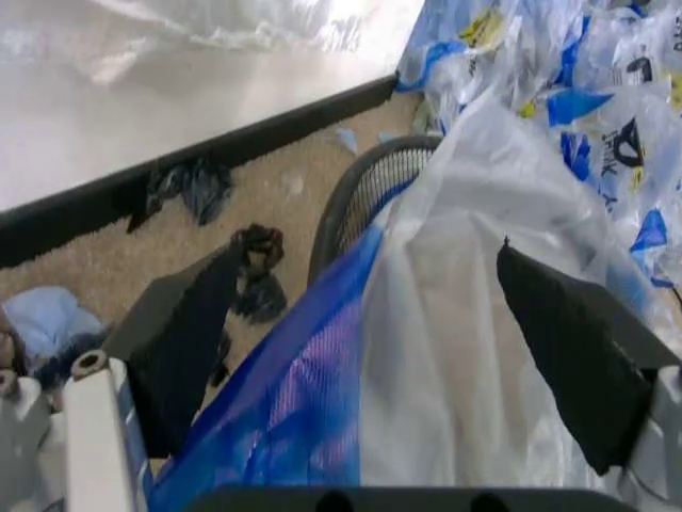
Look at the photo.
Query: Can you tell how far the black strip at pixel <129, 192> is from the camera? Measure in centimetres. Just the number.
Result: 38.5
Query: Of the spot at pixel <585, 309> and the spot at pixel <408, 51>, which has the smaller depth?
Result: spot at pixel <585, 309>
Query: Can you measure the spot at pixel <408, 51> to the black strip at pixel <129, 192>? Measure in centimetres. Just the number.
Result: 59.3
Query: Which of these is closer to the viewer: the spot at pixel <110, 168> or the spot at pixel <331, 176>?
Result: spot at pixel <110, 168>
